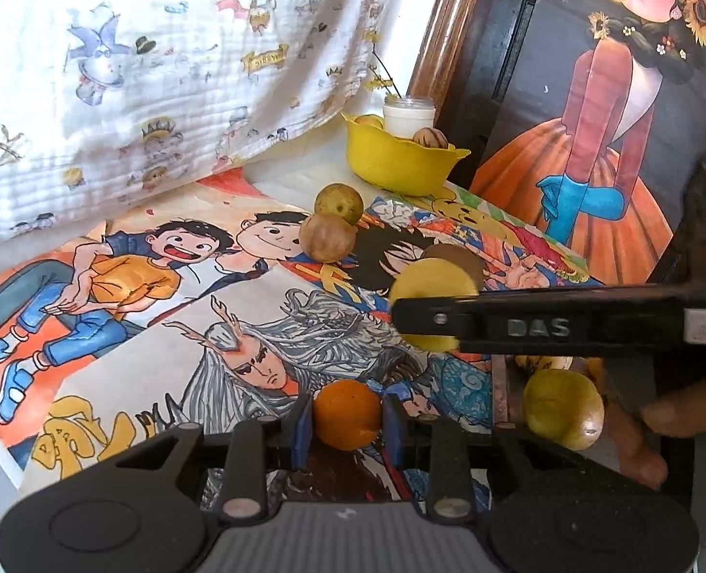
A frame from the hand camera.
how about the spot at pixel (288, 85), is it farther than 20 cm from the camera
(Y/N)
Y
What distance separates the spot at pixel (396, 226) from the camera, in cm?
45.1 cm
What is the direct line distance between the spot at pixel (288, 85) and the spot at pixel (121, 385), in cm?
38.5 cm
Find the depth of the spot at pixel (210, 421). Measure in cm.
15.0 cm
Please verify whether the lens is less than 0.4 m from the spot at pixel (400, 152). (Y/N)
N
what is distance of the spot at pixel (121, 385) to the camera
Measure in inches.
5.6 in
